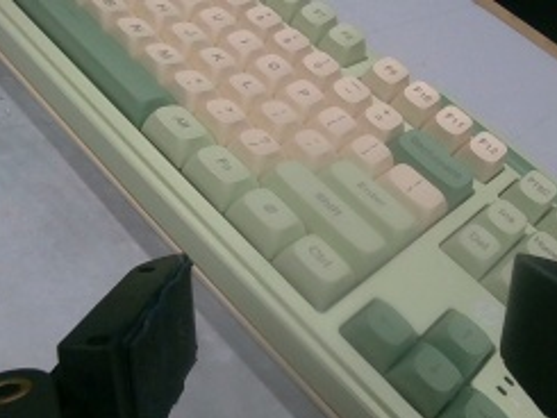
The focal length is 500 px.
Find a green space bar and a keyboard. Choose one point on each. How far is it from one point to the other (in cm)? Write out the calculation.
Green space bar: pixel (126, 82), depth ~ 17.8 cm
Keyboard: pixel (348, 205), depth ~ 17.8 cm
Difference in the image plane ~ 9.2 cm
Depth difference = 17.8 - 17.8 = 0.0 cm
Distance = sqrt(difference in the image plane**2 + depth difference**2) = sqrt(9.2**2 + 0.0**2) = 9.2 cm
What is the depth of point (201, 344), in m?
0.157
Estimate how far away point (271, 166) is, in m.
0.178
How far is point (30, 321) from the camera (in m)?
0.145
